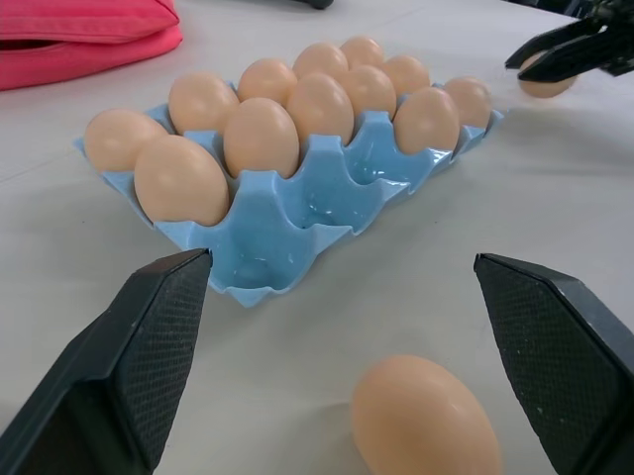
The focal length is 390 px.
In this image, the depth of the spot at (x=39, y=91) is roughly 0.285m.
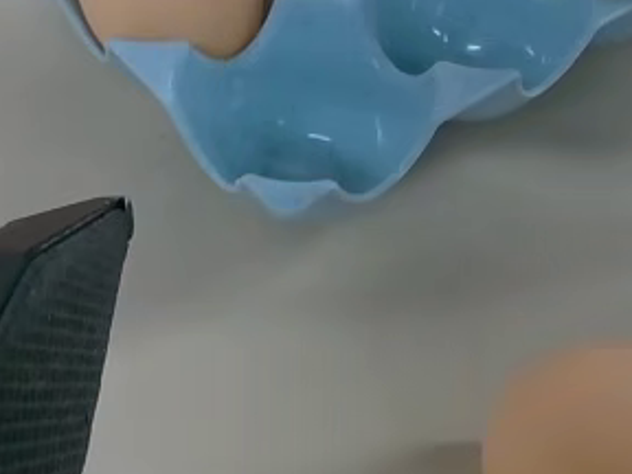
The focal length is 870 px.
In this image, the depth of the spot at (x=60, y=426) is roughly 0.081m.
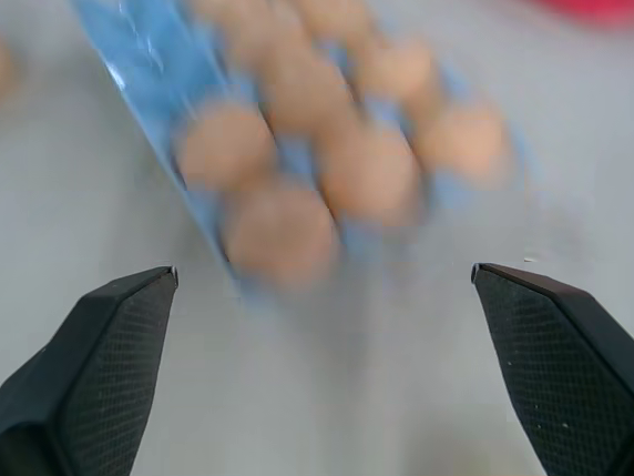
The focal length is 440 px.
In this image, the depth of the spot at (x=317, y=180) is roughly 0.167m.
